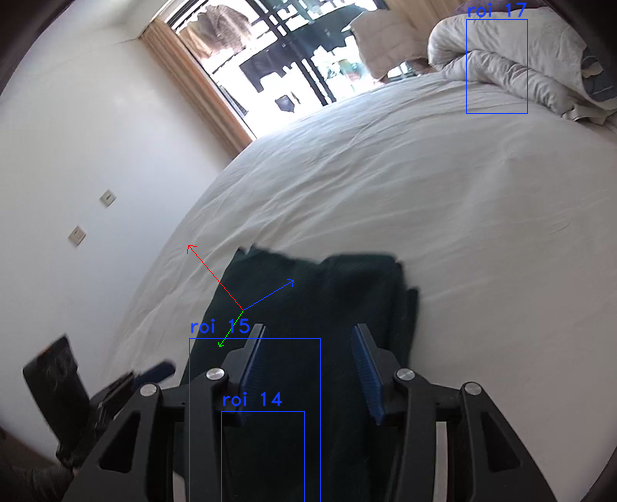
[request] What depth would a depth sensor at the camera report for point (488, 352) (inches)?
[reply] Roughly 4.8 in from the viewpoint.
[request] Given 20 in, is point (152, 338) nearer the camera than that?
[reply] yes
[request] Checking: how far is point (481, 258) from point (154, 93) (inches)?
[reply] Close to 92.6 in.
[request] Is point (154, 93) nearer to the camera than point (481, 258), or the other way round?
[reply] Should be point (481, 258).
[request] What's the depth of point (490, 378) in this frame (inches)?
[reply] Approximately 4.3 in.
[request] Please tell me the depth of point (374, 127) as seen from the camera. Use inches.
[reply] Point (374, 127) sits about 19.3 in away.
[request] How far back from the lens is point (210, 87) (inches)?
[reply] It's 59.2 in away.
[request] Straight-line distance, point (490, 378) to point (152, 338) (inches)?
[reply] I'd say 19.5 in.
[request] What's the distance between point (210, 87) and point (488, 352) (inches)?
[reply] About 94.0 in apart.
